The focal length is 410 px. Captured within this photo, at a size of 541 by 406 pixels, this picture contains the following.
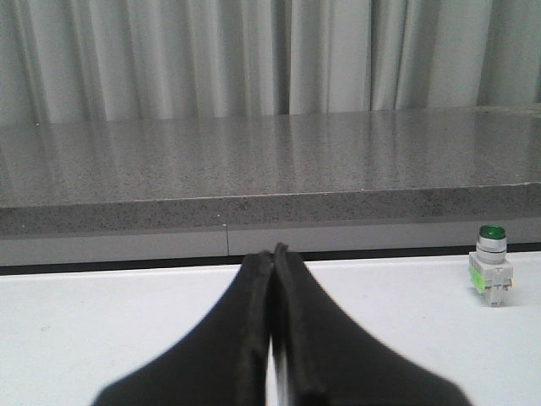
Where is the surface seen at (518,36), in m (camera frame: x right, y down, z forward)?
(0.671, -0.400, 1.134)

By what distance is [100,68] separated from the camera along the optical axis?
107.7cm

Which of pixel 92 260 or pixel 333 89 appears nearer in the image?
pixel 92 260

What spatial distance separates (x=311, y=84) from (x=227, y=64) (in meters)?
0.232

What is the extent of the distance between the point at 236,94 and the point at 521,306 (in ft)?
2.889

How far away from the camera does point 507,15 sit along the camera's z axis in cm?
111.8

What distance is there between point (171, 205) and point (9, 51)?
2.858 feet

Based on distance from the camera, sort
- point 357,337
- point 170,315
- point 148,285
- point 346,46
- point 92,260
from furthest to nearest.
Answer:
point 346,46 > point 92,260 > point 148,285 > point 170,315 > point 357,337

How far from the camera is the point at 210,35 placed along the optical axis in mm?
1075

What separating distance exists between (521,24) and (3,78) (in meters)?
1.377

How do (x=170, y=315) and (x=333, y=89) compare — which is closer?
(x=170, y=315)

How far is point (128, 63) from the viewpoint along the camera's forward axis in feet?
3.631

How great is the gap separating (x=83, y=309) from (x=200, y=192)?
18.8 centimetres

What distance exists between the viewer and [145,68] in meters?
1.115

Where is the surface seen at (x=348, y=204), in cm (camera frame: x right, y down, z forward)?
(9.7, 2.5, 51.7)

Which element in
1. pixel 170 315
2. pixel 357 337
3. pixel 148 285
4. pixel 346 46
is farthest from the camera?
pixel 346 46

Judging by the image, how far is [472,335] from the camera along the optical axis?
1.303 ft

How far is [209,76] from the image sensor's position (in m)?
1.129

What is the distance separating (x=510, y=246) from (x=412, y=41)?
2.294 ft

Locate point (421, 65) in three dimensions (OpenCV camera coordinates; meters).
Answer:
(0.407, -0.321, 1.130)

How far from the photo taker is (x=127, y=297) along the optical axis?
1.587 feet

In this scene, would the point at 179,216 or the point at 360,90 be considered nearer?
the point at 179,216

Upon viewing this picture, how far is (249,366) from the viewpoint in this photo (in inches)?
2.68
